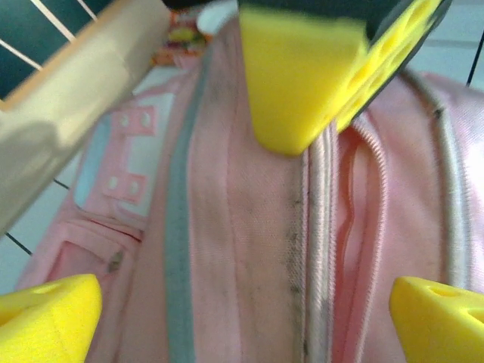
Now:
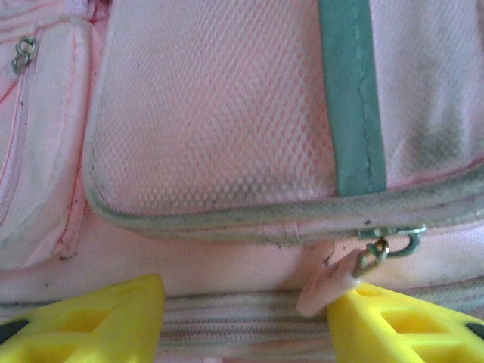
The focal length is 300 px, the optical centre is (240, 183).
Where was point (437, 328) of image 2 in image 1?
on the gripper
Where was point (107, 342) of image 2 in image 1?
on the gripper
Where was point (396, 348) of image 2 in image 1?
on the gripper
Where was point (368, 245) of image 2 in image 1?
out of view
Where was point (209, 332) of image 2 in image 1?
out of view
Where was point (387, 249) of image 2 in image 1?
out of view
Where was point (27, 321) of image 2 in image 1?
on the gripper
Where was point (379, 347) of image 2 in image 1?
on the gripper
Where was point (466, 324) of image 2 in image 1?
on the gripper
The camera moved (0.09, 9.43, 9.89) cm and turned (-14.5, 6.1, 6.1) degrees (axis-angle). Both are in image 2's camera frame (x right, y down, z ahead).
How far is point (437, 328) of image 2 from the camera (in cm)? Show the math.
Match in image 1: it moves with the camera, so can't triangulate
Depth ≈ 6.5 cm
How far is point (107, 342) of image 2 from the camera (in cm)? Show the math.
Match in image 1: it moves with the camera, so can't triangulate
Depth ≈ 5.7 cm
